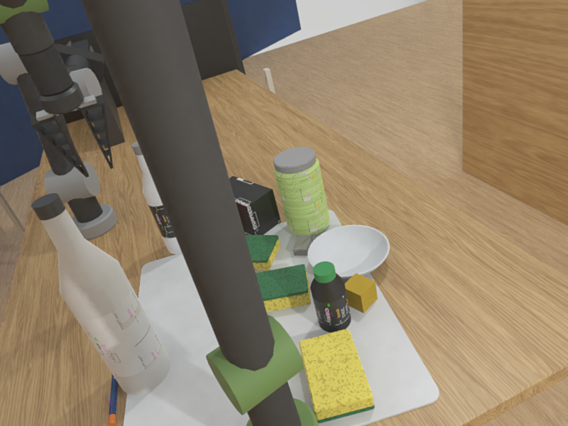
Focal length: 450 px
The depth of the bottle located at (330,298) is 61.1 cm.
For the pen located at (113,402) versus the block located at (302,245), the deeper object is the block.
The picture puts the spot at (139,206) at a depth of 111.6 cm.
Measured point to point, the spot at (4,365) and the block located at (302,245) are 53.5 cm apart.
